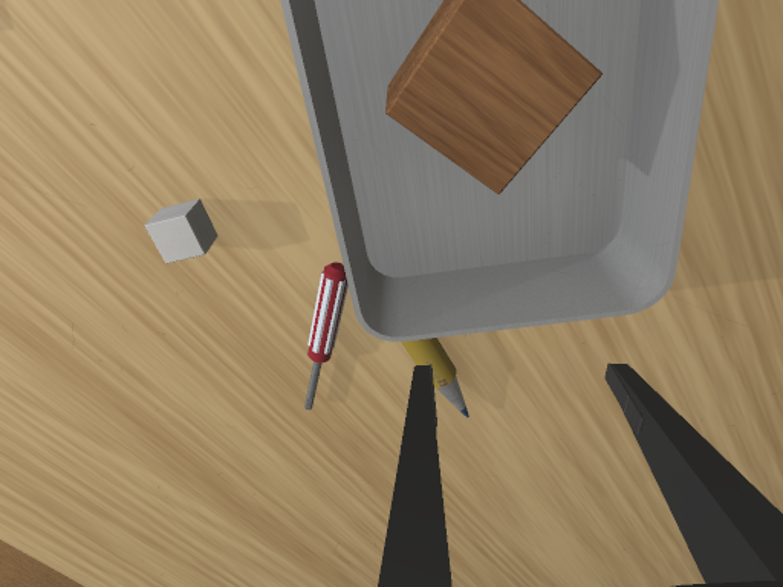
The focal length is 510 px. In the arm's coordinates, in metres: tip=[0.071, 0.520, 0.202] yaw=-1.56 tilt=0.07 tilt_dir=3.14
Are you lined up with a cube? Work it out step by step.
Cube: pixel (182, 231)
Where the gripper would land: (456, 163)
Gap right in the image: about -0.127 m
Gap up in the image: about -0.024 m
Image right, in the arm's axes = (cos(yaw), sin(yaw)) = (cos(-1.56), sin(-1.56)) = (0.011, -1.000)
Image up, in the arm's axes = (-sin(yaw), cos(yaw)) = (1.000, 0.011)
Move = gap right * image right + gap up * image up = -0.127 * (0.011, -1.000) + (-0.024) * (1.000, 0.011) = (-0.025, 0.127) m
Target = tip + move = (0.071, 0.520) + (-0.025, 0.127) = (0.046, 0.647) m
Distance to move = sqrt((-0.025)^2 + 0.127^2) = 0.129 m
Lined up (within 0.02 m)? 0.129 >= 0.02, so no
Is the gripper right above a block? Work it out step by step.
Block: pixel (488, 86)
Where the gripper would land: (456, 163)
Gap right in the image: about 0.003 m
Gap up in the image: about 0.043 m
Image right, in the arm's axes = (cos(yaw), sin(yaw)) = (cos(-1.56), sin(-1.56)) = (0.011, -1.000)
Image up, in the arm's axes = (-sin(yaw), cos(yaw)) = (1.000, 0.011)
Move = gap right * image right + gap up * image up = 0.003 * (0.011, -1.000) + 0.043 * (1.000, 0.011) = (0.043, -0.003) m
Target = tip + move = (0.071, 0.520) + (0.043, -0.003) = (0.114, 0.517) m
Distance to move = sqrt(0.043^2 + (-0.003)^2) = 0.043 m
Lined up (within 0.02 m)? 0.043 >= 0.02, so no
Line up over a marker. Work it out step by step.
Marker: pixel (441, 369)
Where the gripper would land: (456, 163)
Gap right in the image: about -0.005 m
Gap up in the image: about -0.111 m
Image right, in the arm's axes = (cos(yaw), sin(yaw)) = (cos(-1.56), sin(-1.56)) = (0.011, -1.000)
Image up, in the arm's axes = (-sin(yaw), cos(yaw)) = (1.000, 0.011)
Move = gap right * image right + gap up * image up = -0.005 * (0.011, -1.000) + (-0.111) * (1.000, 0.011) = (-0.111, 0.004) m
Target = tip + move = (0.071, 0.520) + (-0.111, 0.004) = (-0.040, 0.524) m
Distance to move = sqrt((-0.111)^2 + 0.004^2) = 0.111 m
Lined up before moving (within 0.02 m)? 0.111 >= 0.02, so no
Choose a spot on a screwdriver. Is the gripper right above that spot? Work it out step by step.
Screwdriver: pixel (326, 321)
Where the gripper would land: (456, 163)
Gap right in the image: about -0.067 m
Gap up in the image: about -0.080 m
Image right, in the arm's axes = (cos(yaw), sin(yaw)) = (cos(-1.56), sin(-1.56)) = (0.011, -1.000)
Image up, in the arm's axes = (-sin(yaw), cos(yaw)) = (1.000, 0.011)
Move = gap right * image right + gap up * image up = -0.067 * (0.011, -1.000) + (-0.080) * (1.000, 0.011) = (-0.081, 0.066) m
Target = tip + move = (0.071, 0.520) + (-0.081, 0.066) = (-0.010, 0.586) m
Distance to move = sqrt((-0.081)^2 + 0.066^2) = 0.104 m
Lined up (within 0.02 m)? 0.104 >= 0.02, so no
